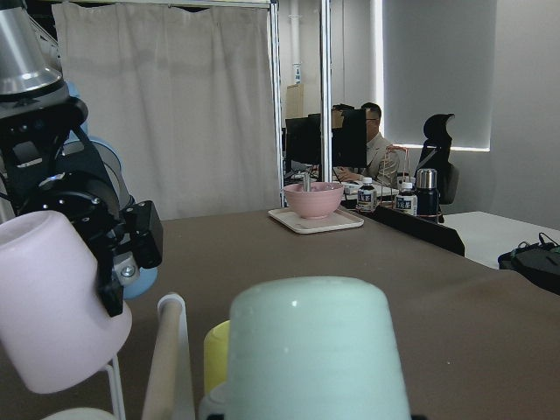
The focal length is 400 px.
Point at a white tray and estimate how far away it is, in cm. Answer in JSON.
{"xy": [341, 219], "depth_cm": 125.5}
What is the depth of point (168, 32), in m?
1.82
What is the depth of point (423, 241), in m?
1.01
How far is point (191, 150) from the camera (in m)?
1.93
